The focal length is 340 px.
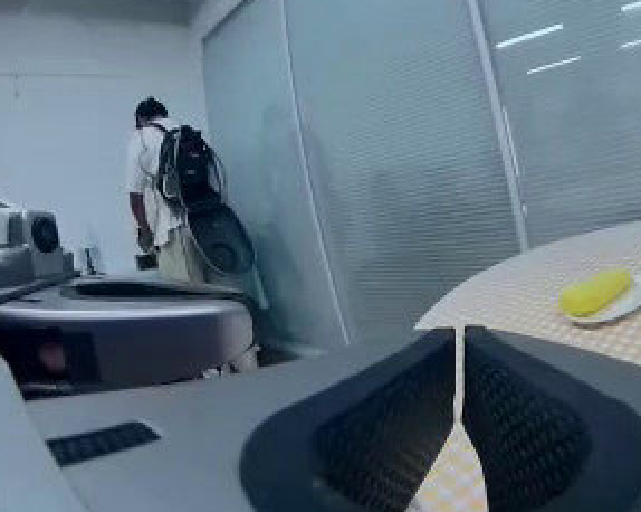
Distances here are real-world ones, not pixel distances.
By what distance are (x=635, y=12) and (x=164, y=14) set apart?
319.9 centimetres

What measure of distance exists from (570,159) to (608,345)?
30.60 inches

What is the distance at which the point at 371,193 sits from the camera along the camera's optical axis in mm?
1511

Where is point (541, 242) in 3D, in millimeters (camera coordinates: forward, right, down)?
(1000, 740, -14)

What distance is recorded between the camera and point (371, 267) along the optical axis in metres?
1.66

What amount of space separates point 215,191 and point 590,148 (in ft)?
6.22

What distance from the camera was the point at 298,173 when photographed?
1.87m

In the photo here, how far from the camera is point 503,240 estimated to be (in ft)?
3.62

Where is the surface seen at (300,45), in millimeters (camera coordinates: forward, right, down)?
(1616, -172, -1067)

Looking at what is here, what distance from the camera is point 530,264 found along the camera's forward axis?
2.290 ft

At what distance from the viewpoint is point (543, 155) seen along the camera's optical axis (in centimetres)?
89.6

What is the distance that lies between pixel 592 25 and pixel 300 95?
142.5cm

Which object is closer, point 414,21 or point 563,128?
point 563,128

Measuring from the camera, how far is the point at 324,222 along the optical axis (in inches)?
71.43

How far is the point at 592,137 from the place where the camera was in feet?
2.48

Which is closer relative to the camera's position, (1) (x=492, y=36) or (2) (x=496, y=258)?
(1) (x=492, y=36)

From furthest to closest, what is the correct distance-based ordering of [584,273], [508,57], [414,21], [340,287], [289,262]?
[289,262] → [340,287] → [414,21] → [508,57] → [584,273]

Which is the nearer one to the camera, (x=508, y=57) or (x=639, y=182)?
(x=639, y=182)

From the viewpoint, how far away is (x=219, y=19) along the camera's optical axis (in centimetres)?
215.0

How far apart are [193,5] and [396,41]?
7.362 ft

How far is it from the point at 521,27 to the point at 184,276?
2072 mm

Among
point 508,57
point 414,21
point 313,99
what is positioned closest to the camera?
point 508,57

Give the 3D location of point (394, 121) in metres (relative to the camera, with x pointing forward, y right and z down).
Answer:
(1.304, 0.280, -0.545)
